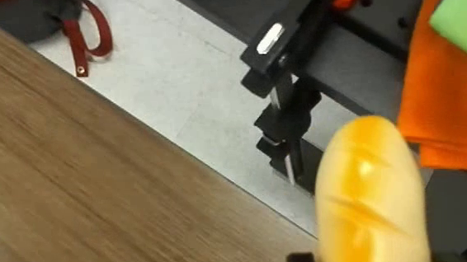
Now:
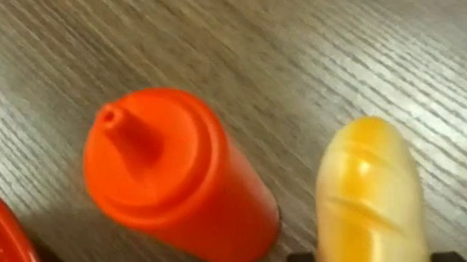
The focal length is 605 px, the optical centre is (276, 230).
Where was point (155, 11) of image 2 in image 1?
[85, 252]
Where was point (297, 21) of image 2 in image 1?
[185, 259]
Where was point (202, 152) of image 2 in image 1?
out of view
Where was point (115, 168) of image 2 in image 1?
out of view
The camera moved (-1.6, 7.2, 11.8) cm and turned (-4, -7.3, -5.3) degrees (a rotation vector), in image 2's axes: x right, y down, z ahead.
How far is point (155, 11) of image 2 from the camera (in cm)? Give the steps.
In image 1: (85, 252)
Lens distortion: small
Corrected for the turn = (85, 252) rotated by (4, 7.3, 5.3) degrees = (167, 196)
Disparity in y = 196 - 11 = 185 px
Pixels from centre = 196 - 230 = -34 px
Depth = (focal length · move down - pixels from centre · move ahead) / disparity = (605 · 7.2 - (-34) · 11.8) / 185 = (4356 - (-401.2)) / 185 = 4757.2 / 185 = 25.7 cm
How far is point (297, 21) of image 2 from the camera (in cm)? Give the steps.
In image 1: (185, 259)
Lens distortion: small
Corrected for the turn = (185, 259) rotated by (4, 7.3, 5.3) degrees = (262, 212)
Disparity in y = 212 - 21 = 191 px
Pixels from centre = 212 - 230 = -18 px
Depth = (focal length · move down - pixels from centre · move ahead) / disparity = (605 · 7.2 - (-18) · 11.8) / 191 = (4356 - (-212.4)) / 191 = 4568.4 / 191 = 23.9 cm
